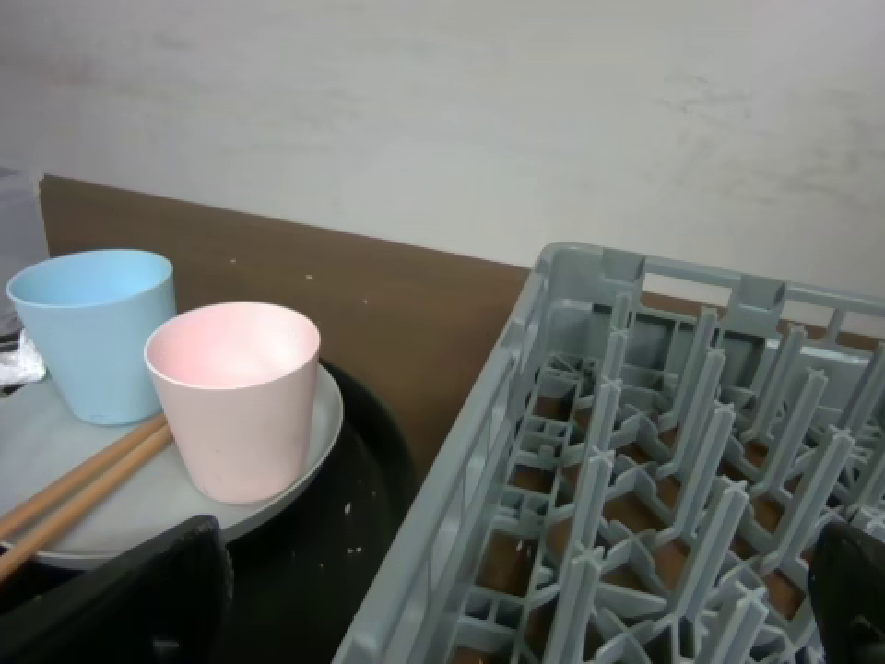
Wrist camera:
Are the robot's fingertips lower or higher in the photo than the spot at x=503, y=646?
higher
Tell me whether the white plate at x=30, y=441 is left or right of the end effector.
left
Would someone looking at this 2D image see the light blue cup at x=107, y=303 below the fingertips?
no
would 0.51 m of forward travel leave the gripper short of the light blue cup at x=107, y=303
no
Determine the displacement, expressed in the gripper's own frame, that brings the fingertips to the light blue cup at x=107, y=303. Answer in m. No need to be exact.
left: 0.21 m, down: 0.04 m, forward: 0.21 m
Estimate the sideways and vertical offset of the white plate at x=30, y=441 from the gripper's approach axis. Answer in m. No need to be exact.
left: 0.26 m, down: 0.12 m
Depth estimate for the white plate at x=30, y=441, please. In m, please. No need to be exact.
0.32 m
